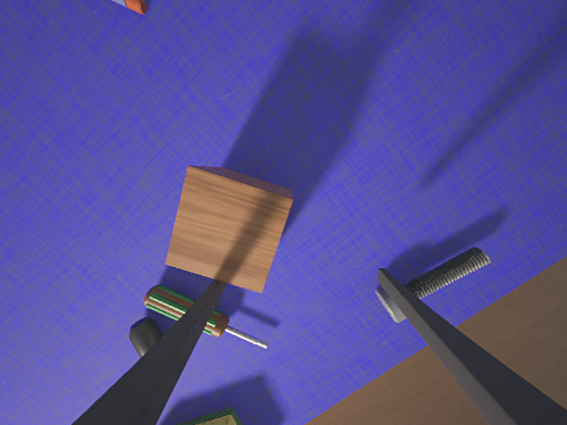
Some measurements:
(1) what depth is the block at (228, 226) at
(Unit: cm) Just the number.
Solution: 12.8
(2) Between the point at (440, 373) and the plug at (144, 334), which is nearer the lens?
Solution: plug at (144, 334)
(3) Give me the depth of the point at (206, 357). (Unit: cm) Just the number.
Solution: 22.0
